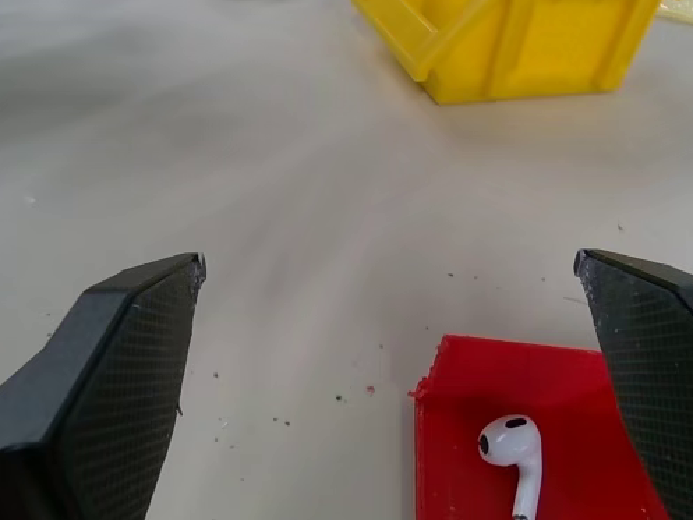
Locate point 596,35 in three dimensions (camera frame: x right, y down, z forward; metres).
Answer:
(0.153, -0.137, 0.326)

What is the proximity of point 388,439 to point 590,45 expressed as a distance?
279 mm

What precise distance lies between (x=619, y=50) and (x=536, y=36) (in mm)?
73

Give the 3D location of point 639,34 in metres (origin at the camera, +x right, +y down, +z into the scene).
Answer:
(0.189, -0.146, 0.342)

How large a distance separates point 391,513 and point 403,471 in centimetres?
1.3

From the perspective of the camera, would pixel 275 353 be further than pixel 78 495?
Yes

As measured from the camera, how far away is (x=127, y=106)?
0.977 ft

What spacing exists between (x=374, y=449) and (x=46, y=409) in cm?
13.2

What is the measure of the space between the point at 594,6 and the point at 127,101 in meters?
0.272

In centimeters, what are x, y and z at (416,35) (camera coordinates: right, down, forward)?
(4.2, -13.5, 32.5)

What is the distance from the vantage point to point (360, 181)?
0.277m

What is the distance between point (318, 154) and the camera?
289 mm

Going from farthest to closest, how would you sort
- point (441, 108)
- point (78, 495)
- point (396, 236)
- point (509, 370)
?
point (441, 108)
point (396, 236)
point (509, 370)
point (78, 495)

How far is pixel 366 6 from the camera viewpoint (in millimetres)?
375

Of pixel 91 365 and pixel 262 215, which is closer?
pixel 91 365

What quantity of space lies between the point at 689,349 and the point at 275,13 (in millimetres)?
411

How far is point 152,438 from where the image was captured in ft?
0.253

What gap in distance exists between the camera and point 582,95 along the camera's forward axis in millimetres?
370

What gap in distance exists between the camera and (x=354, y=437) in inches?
7.08

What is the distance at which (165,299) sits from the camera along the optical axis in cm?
8.5

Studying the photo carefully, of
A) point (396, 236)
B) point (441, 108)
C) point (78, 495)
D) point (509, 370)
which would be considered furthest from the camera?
point (441, 108)

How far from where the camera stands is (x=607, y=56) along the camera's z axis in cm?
34.1

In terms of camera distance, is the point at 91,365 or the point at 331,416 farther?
the point at 331,416
